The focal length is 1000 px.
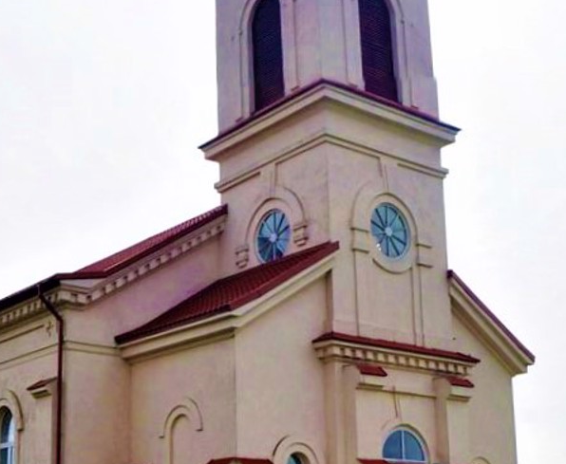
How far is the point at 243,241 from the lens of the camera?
23768 millimetres

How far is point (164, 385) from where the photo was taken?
68.0ft

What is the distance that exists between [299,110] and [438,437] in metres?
7.67

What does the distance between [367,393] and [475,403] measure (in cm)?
466

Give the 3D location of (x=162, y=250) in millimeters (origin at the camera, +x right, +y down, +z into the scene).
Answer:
(-2757, 439, 22904)

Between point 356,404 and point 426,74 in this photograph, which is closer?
point 356,404

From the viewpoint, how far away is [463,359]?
2285cm

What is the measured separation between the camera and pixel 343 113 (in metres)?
22.5

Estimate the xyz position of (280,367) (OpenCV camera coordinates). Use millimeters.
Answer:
(-58, 2649, 19716)

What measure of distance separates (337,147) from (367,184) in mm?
1113

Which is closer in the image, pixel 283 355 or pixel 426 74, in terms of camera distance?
pixel 283 355

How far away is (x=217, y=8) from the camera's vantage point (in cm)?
2599

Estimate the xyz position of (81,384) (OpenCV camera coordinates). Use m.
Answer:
(-4.32, 3.29, 21.17)

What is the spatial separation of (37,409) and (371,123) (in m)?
9.84

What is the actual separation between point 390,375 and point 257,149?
6.23 m

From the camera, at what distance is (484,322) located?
983 inches

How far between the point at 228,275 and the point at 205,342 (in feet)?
14.1

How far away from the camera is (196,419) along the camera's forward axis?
64.6 feet

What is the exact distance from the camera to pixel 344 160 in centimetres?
2229

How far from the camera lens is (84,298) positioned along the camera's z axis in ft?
70.2

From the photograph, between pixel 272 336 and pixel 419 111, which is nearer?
pixel 272 336
